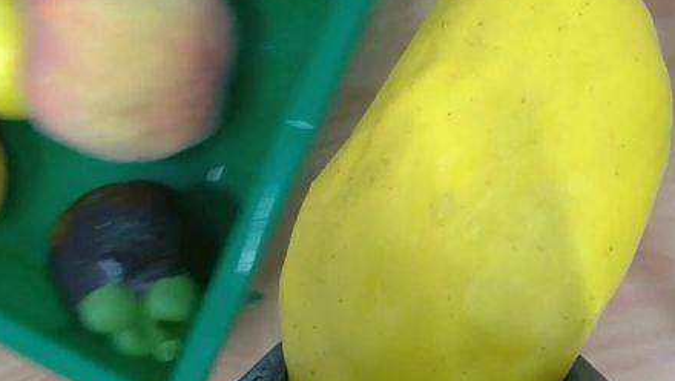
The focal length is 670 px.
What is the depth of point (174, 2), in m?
0.231
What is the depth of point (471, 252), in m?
0.104
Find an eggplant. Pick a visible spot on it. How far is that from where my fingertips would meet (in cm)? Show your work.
Where the fingertips would meet: pixel (429, 357), depth ≈ 14.9 cm
Eggplant: pixel (132, 251), depth ≈ 24.1 cm
Forward = object depth − fingertip depth = 24.1 − 14.9 = 9.2 cm
Right of the fingertips ≈ -10.9 cm
Down from the fingertips ≈ -2.8 cm
Distance = √(forward² + right² + down²) = √(9.2² + (-10.9)² + (-2.8)²) = 14.5 cm
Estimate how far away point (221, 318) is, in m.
0.241
